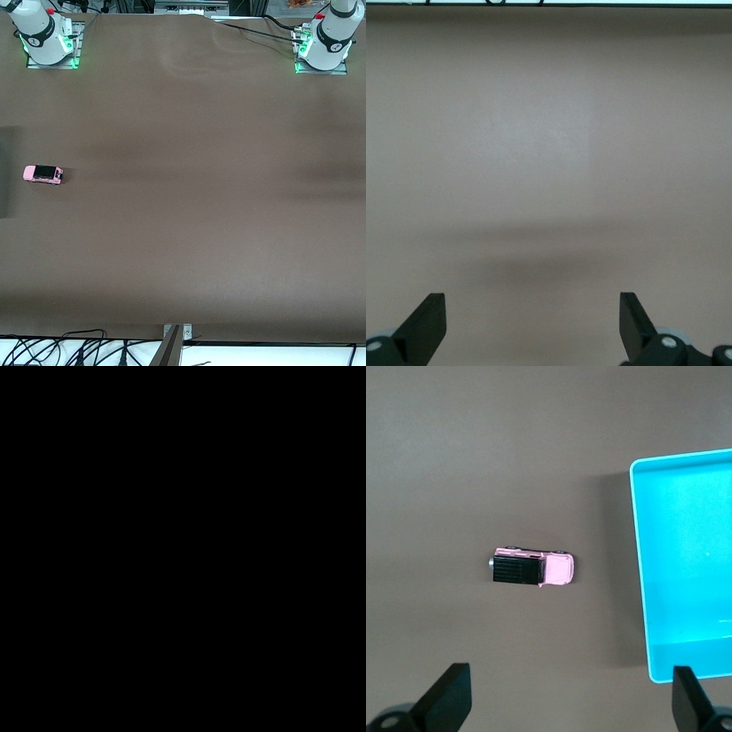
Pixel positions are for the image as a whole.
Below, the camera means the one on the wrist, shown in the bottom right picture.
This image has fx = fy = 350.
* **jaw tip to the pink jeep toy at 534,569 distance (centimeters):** 37.1
